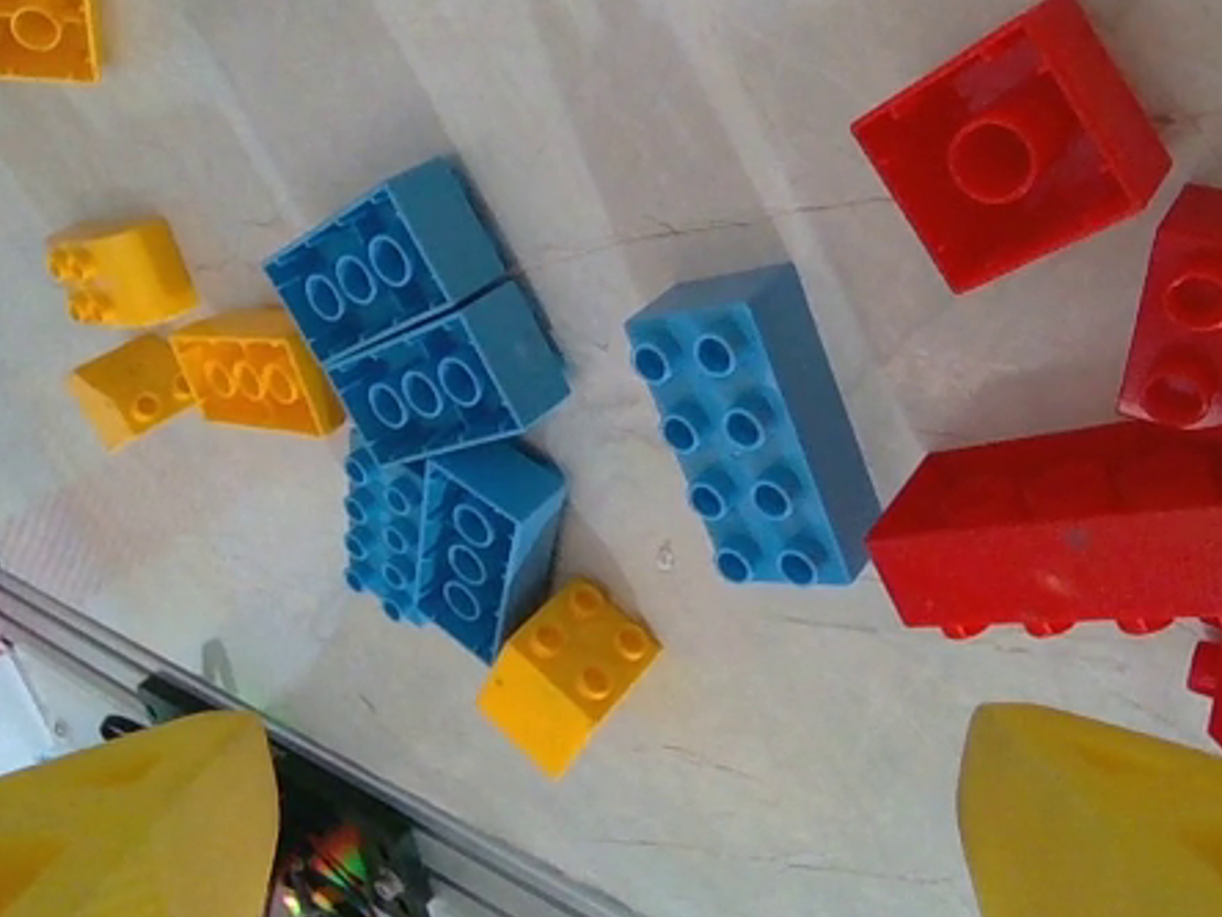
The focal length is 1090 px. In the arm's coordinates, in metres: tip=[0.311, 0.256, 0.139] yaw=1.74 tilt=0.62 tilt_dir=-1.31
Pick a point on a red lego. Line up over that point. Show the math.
Red lego: at (1138, 524)
Going straight down, the gripper lands at: (1046, 261)
Gap right in the picture ≈ 0.027 m
Gap up in the picture ≈ -0.026 m
Picture right, in the arm's axes = (cos(yaw), sin(yaw)) = (cos(1.74), sin(1.74)) = (-0.168, 0.986)
Picture up, in the arm's axes = (-sin(yaw), cos(yaw)) = (-0.986, -0.168)
Move = gap right × picture right + gap up × picture up = 0.027 × (-0.168, 0.986) + (-0.026) × (-0.986, -0.168) = (0.021, 0.031) m
Goal = tip + move = (0.311, 0.256) + (0.021, 0.031) = (0.332, 0.287) m
Distance to move = √(0.021² + 0.031²) = 0.037 m
Already lined up (within 0.02 m)? 0.037 ≥ 0.02, so no
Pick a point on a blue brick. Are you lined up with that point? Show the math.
Blue brick: at (727, 351)
Going straight down, the gripper lands at: (1046, 261)
Gap right in the picture ≈ -0.047 m
Gap up in the picture ≈ -0.022 m
Picture right, in the arm's axes = (cos(yaw), sin(yaw)) = (cos(1.74), sin(1.74)) = (-0.168, 0.986)
Picture up, in the arm's axes = (-sin(yaw), cos(yaw)) = (-0.986, -0.168)
Move = gap right × picture right + gap up × picture up = -0.047 × (-0.168, 0.986) + (-0.022) × (-0.986, -0.168) = (0.030, -0.043) m
Goal = tip + move = (0.311, 0.256) + (0.030, -0.043) = (0.341, 0.213) m
Distance to move = √(0.030² + (-0.043)²) = 0.052 m
Lined up (within 0.02 m)? 0.052 ≥ 0.02, so no
